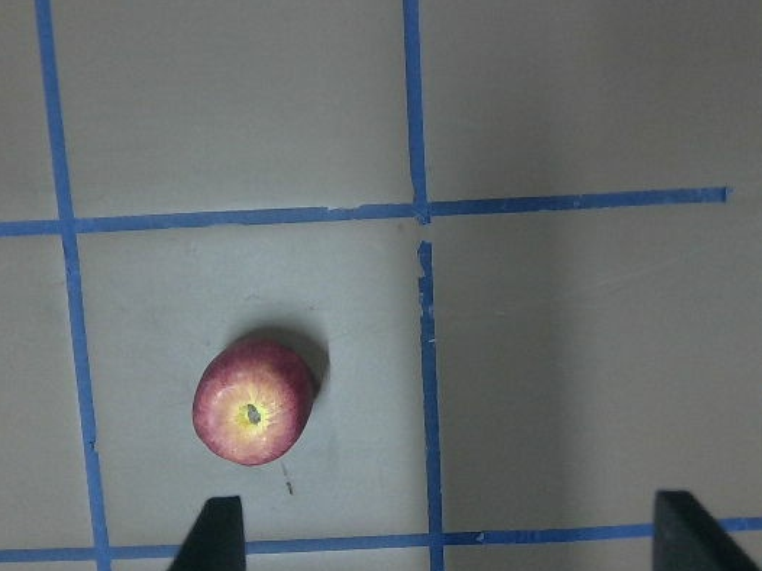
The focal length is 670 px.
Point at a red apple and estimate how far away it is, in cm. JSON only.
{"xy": [254, 394], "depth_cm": 40.7}
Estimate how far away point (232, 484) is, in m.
0.479
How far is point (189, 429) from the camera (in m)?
0.473
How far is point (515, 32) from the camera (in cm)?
43.1
